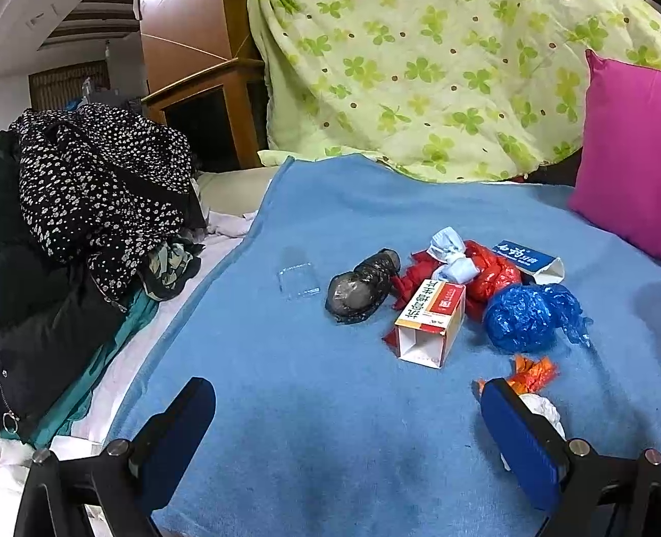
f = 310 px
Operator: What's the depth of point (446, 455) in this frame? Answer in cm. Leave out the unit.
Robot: 20.0
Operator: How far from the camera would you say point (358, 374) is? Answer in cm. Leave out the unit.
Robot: 29.1
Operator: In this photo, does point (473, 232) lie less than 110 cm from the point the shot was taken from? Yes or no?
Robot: Yes.
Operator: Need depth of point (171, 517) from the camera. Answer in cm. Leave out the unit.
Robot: 18.1
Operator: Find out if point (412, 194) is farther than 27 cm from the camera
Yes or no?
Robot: Yes.
